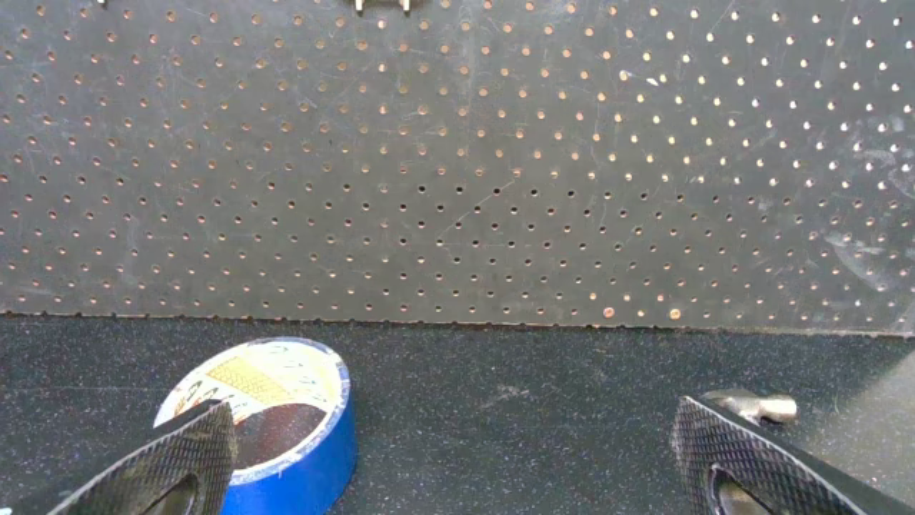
Working right-to-left across the frame, which of the hammer at (755,408) and the tape roll at (279,401) gets handled last, the hammer at (755,408) or the tape roll at (279,401)?
the tape roll
If a crop mistakenly cut the hammer at (755,408) out of the photo, which half was removed, right or left?
right
